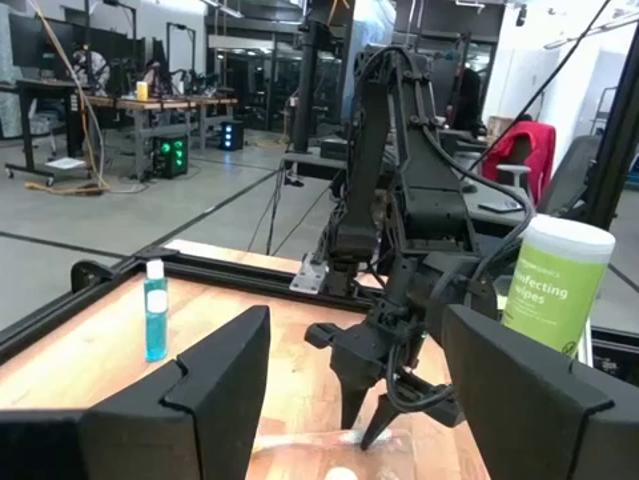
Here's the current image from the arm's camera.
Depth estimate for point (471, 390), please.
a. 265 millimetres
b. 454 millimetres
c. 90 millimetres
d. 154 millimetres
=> c. 90 millimetres
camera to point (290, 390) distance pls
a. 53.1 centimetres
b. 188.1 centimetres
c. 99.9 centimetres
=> a. 53.1 centimetres
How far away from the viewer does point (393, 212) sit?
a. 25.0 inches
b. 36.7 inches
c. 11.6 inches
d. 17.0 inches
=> d. 17.0 inches
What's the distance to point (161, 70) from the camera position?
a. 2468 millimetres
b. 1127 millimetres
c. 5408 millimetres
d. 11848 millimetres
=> c. 5408 millimetres
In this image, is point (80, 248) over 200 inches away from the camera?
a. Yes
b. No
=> b. No
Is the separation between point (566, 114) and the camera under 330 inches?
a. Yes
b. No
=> a. Yes
